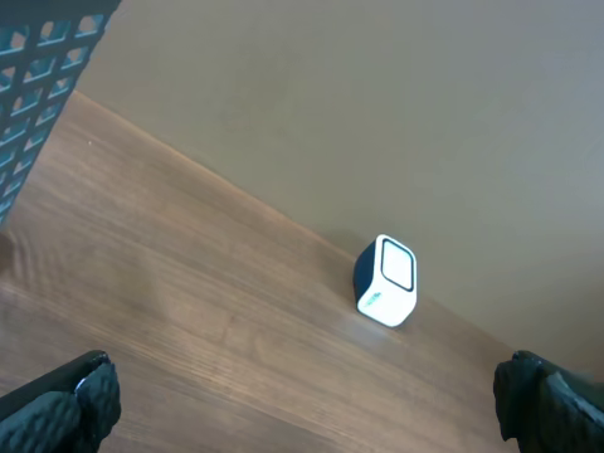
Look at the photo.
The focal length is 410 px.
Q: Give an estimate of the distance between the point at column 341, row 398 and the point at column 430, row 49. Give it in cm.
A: The point at column 430, row 49 lies at a distance from the point at column 341, row 398 of about 47.7 centimetres.
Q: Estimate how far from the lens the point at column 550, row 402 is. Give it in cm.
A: From where the picture was taken, the point at column 550, row 402 is about 7.7 centimetres away.
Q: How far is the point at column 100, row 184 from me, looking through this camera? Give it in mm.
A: The point at column 100, row 184 has a depth from the camera of 502 millimetres.
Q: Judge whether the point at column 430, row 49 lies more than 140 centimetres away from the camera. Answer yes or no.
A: No
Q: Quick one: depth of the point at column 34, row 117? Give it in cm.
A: From where the picture was taken, the point at column 34, row 117 is about 25.7 centimetres away.
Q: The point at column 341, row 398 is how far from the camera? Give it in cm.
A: The distance from the camera to the point at column 341, row 398 is 47.6 centimetres.
